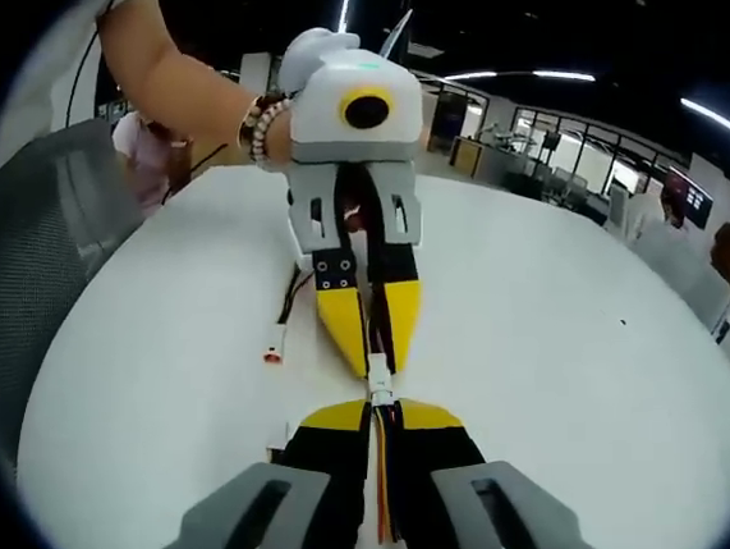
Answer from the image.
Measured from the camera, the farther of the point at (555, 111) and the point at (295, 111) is the point at (555, 111).
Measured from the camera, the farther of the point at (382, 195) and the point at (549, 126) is the point at (549, 126).
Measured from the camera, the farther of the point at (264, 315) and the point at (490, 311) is the point at (490, 311).
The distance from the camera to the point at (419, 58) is 415.4 centimetres.
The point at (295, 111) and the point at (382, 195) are 6.9 centimetres apart.
